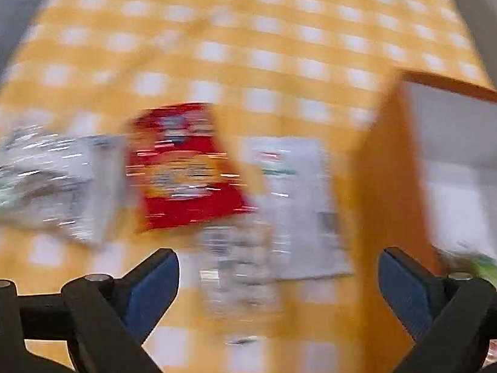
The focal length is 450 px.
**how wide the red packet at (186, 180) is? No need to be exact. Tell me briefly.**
The real-world width of the red packet at (186, 180) is close to 81 millimeters.

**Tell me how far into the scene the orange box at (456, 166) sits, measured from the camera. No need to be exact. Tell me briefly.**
In camera coordinates, the orange box at (456, 166) has a depth of 458 millimeters.

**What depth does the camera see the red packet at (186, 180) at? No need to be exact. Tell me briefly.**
From the viewpoint of this photo, the red packet at (186, 180) is 358 millimeters away.

